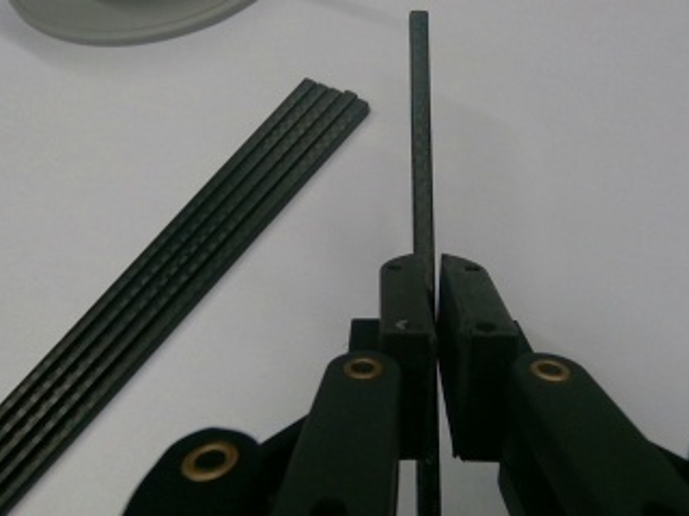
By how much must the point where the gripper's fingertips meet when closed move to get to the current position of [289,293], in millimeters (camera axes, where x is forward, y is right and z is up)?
(51, -36, -6)

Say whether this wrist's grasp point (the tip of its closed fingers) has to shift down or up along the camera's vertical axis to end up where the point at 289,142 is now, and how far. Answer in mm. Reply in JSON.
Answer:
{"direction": "up", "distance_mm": 52}

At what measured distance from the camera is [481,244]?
0.530 feet

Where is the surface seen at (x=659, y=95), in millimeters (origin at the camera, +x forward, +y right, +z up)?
(181, 130, 67)

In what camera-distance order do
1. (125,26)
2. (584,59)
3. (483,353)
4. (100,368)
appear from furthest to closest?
(125,26)
(584,59)
(100,368)
(483,353)

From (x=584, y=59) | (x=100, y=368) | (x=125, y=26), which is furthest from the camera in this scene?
(x=125, y=26)

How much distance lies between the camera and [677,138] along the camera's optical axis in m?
0.171

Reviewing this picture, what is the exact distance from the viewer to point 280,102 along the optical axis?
204 mm

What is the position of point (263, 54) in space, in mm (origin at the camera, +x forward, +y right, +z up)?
(219, -37, 94)

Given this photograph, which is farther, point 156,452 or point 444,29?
point 444,29

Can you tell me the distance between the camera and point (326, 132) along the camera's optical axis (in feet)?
0.613

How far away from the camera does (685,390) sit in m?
0.132

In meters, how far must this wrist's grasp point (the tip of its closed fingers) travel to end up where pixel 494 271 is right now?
0.056

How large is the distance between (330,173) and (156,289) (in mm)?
75

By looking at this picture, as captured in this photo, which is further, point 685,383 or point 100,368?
point 100,368

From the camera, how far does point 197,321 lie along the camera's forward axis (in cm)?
16.2

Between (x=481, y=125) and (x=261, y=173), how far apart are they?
0.089 meters

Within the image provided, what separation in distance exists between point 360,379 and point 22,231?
0.175m

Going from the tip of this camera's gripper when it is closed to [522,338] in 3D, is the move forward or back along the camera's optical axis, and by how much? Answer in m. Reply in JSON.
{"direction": "back", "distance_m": 0.035}

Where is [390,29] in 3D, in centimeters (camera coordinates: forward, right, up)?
(21.7, 2.2, 10.7)

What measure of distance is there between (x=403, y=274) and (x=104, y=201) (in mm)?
145

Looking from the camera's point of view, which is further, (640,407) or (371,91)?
(371,91)

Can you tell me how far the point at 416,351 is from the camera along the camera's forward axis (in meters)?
0.075

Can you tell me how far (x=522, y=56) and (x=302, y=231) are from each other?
0.411ft

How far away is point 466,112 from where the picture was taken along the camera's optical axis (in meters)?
0.189

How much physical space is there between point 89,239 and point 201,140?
57 mm

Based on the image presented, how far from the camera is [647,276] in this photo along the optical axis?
14.8 cm
